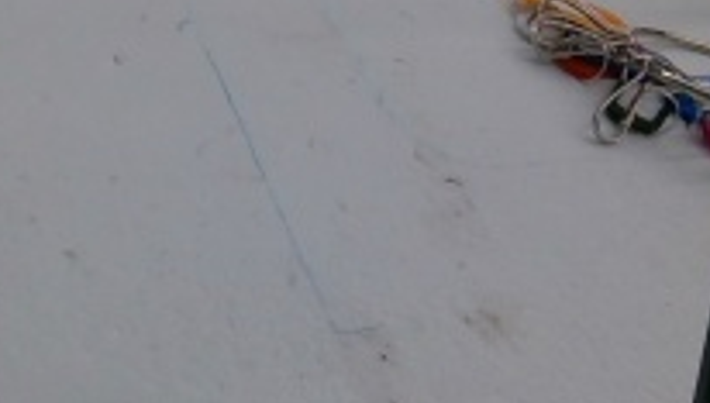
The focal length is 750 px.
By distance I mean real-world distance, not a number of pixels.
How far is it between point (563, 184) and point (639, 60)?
0.079 metres

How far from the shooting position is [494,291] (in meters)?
0.218

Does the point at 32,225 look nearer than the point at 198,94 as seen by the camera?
Yes

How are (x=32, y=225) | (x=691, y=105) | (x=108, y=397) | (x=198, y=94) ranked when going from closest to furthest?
(x=108, y=397) → (x=32, y=225) → (x=198, y=94) → (x=691, y=105)

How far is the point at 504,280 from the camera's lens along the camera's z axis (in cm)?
22.2

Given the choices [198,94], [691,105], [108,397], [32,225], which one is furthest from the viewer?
[691,105]

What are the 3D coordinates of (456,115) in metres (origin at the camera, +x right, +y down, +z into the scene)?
(0.035, -0.031, 0.276)

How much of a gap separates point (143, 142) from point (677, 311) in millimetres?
167

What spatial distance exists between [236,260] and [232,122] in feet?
0.197

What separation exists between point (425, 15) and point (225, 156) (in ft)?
0.427

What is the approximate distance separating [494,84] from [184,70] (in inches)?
4.63

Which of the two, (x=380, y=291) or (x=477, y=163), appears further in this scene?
(x=477, y=163)

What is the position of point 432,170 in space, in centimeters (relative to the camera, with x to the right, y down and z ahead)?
(2.4, -1.0, 25.0)

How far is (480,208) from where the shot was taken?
24.2 centimetres

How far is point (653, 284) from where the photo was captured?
0.772 feet

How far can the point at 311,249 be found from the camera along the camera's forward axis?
0.213m

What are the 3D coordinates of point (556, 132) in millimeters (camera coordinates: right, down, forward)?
(71, -25, 281)

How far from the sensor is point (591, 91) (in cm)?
30.7

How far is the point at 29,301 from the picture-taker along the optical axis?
0.179 meters

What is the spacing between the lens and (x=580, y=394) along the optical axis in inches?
7.85

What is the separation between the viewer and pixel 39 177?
0.209 meters

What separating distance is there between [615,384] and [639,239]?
0.200 feet

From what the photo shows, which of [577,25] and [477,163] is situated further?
[577,25]
